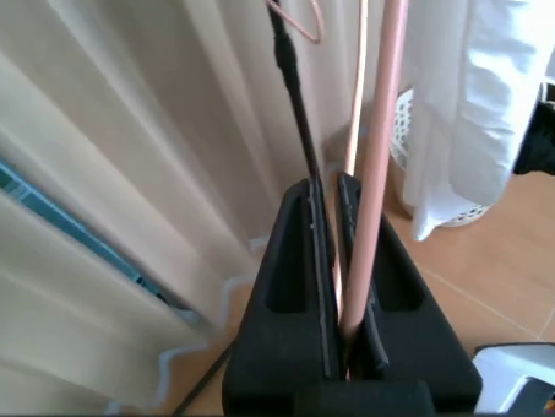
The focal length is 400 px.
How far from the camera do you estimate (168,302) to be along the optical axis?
107.6 cm

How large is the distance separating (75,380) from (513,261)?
3.823ft

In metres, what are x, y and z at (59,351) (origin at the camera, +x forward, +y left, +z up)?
(0.850, 0.457, -0.300)

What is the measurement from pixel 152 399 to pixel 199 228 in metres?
0.542

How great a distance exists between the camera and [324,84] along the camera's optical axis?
1.051 metres

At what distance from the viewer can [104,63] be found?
2.061ft

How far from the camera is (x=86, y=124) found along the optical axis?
65.9cm

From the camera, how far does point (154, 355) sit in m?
1.153

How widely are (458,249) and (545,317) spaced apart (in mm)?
278

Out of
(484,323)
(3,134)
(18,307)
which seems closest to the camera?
(3,134)

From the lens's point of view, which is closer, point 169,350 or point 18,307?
point 18,307

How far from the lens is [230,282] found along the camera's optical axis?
4.184 ft

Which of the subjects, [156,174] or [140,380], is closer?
[156,174]

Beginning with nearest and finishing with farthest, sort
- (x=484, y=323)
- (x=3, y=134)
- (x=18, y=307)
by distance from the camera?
(x=3, y=134) → (x=18, y=307) → (x=484, y=323)

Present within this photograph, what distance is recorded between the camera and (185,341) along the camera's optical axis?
1.177 m

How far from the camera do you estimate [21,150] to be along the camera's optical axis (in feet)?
1.925

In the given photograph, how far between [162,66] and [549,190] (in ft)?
3.774

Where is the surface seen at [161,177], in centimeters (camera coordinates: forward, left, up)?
(83.6, 24.0, 6.5)

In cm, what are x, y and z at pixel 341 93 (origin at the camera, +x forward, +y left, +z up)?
(114.5, -18.6, 33.4)

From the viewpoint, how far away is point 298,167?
1.235 m

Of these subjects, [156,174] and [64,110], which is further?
[156,174]

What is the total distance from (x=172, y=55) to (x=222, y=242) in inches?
21.45

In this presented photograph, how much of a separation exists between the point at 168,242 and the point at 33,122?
42.1 cm
